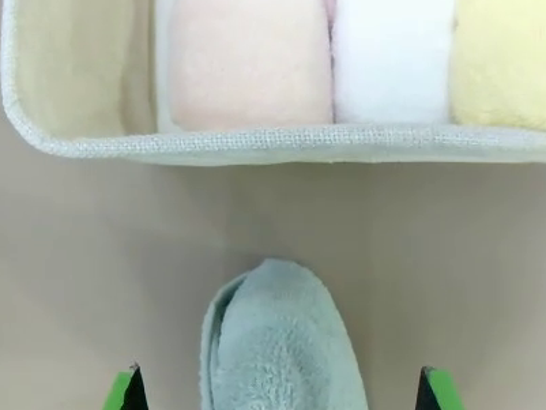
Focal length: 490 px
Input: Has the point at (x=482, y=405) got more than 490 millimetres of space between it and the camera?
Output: nope
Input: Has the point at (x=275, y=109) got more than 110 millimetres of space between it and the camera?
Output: yep
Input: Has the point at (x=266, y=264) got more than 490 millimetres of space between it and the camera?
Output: nope
